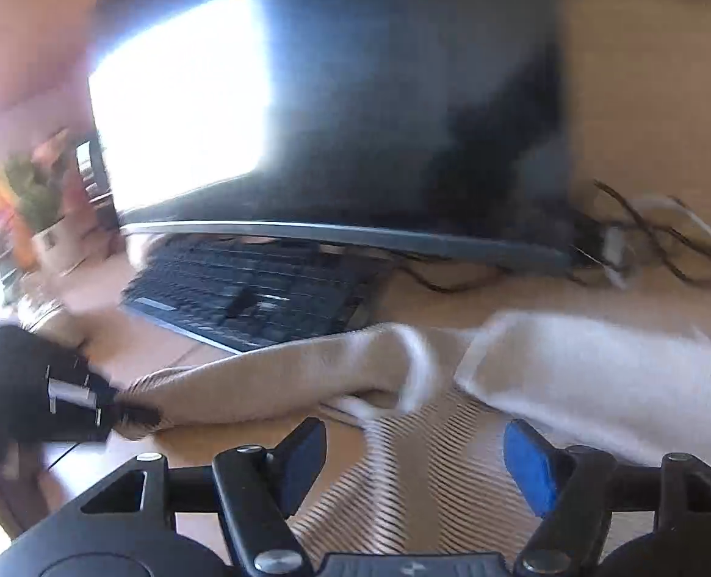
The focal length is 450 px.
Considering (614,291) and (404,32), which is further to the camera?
(614,291)

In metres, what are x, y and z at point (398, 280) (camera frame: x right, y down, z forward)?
(0.047, -0.009, 0.497)

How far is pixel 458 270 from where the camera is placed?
482mm

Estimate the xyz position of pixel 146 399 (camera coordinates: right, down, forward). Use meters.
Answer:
(-0.174, 0.086, 0.336)

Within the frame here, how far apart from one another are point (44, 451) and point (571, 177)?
534 millimetres

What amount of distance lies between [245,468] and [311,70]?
1.135ft

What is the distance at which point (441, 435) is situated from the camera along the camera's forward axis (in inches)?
10.32

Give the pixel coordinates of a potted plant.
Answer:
(36,199)

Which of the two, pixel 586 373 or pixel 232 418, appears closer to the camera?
pixel 586 373

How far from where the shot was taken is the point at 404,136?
32.5 centimetres

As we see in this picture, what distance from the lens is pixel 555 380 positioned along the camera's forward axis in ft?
0.862

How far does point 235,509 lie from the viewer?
0.230 feet

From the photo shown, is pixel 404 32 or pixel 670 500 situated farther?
pixel 404 32

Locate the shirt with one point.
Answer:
[653,382]

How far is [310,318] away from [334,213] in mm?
96

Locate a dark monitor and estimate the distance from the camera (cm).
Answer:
[317,89], 35.7 cm

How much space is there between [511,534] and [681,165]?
15.54 inches

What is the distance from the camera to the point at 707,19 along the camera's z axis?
0.274 metres

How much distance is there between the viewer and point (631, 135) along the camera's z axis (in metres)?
0.385

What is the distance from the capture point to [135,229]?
25.98 inches
